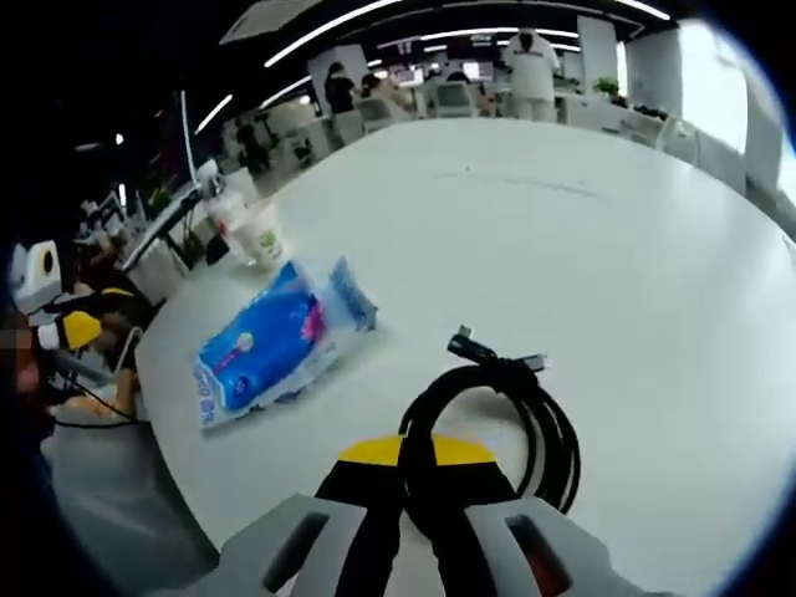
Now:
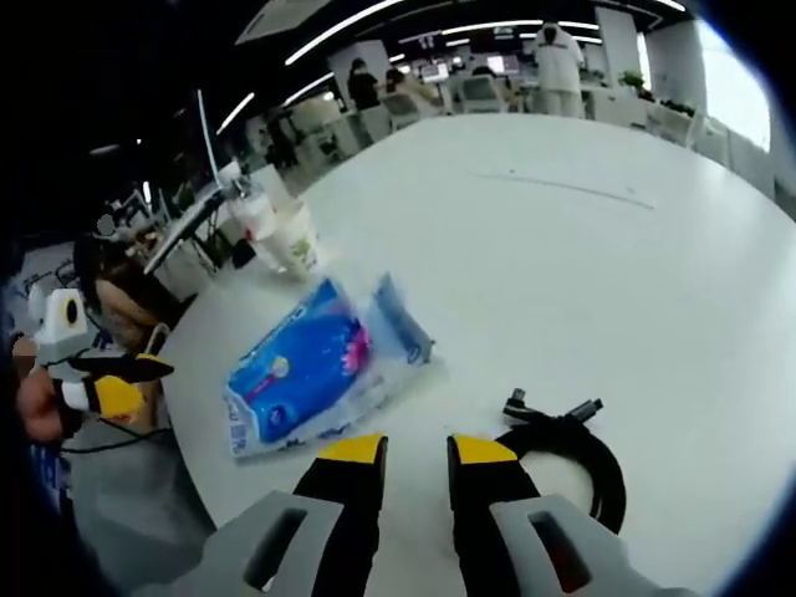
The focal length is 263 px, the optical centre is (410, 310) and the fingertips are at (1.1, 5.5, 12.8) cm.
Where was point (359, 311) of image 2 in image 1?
[316, 289]
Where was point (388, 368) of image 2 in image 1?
[339, 336]
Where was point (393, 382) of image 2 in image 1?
[343, 348]
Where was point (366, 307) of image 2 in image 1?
[323, 287]
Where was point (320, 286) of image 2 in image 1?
[283, 268]
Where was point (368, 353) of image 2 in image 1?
[323, 325]
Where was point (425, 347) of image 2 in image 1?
[370, 314]
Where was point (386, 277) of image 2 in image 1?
[341, 260]
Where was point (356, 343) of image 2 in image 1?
[312, 317]
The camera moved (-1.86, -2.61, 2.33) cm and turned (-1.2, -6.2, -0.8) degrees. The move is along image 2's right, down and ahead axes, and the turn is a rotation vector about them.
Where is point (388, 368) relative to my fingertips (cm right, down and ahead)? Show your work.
Match in image 1: (339, 336)
Lens distortion: small
With the camera's turn undone = (339, 336) rotated by (1.2, 6.2, 0.8) degrees = (369, 329)
Shift in y = 329 − 368 = -39 px
Pixels from centre = 329 − 310 = 19 px
Depth = (focal length × move down − pixels from centre × move ahead) / shift = (263 × (-2.61) − 19 × 2.33) / (-39) = (-686.43 − 44.27) / (-39) = -730.7 / (-39) = 18.7 cm
Right of the camera = (x − centre x) × depth / focal length = (388 − 410) × 18.7 / 263 = -1.6 cm
Down from the camera = (y − centre y) × depth / focal length = (368 − 310) × 18.7 / 263 = 4.1 cm
Offset = (right, down, depth) − fingertips = (-1.6, 4.1, 18.7) − (1.1, 5.5, 12.8) = (-2.7, -1.4, 5.9) cm
Between the fingers? no
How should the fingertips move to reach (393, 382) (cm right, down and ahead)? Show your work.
Match in image 1: (343, 348)
Lens distortion: small
With the camera's turn undone = (343, 348) rotated by (1.2, 6.2, 0.8) degrees = (372, 341)
Shift in y = 341 − 382 = -41 px
Pixels from centre = 341 − 310 = 31 px
Depth = (focal length × move down − pixels from centre × move ahead) / shift = (263 × (-2.61) − 31 × 2.33) / (-41) = (-686.43 − 72.23) / (-41) = -758.66 / (-41) = 18.5 cm
Right of the camera = (x − centre x) × depth / focal length = (393 − 410) × 18.5 / 263 = -1.2 cm
Down from the camera = (y − centre y) × depth / focal length = (382 − 310) × 18.5 / 263 = 5.1 cm
Offset = (right, down, depth) − fingertips = (-1.2, 5.1, 18.5) − (1.1, 5.5, 12.8) = (-2.3, -0.4, 5.7) cm
Between the fingers? no
